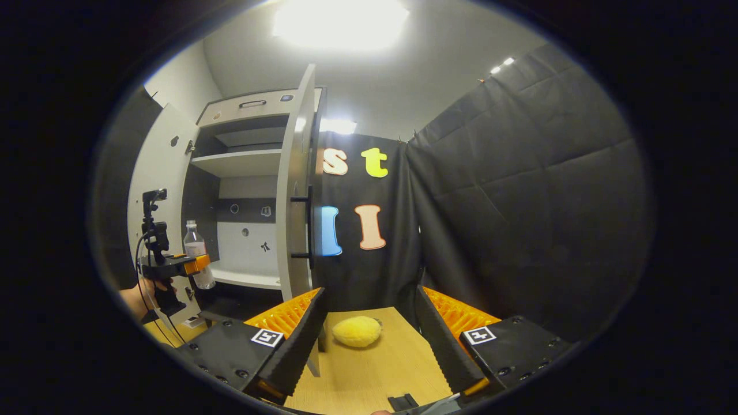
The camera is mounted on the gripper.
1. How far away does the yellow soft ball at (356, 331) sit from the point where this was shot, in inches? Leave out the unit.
19.5
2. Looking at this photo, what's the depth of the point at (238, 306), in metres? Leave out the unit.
0.528
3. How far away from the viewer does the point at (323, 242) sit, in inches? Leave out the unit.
34.2
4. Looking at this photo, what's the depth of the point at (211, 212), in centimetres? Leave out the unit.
58.0
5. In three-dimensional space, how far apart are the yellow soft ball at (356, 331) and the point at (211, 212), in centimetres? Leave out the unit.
78.5
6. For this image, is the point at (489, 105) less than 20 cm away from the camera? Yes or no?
No
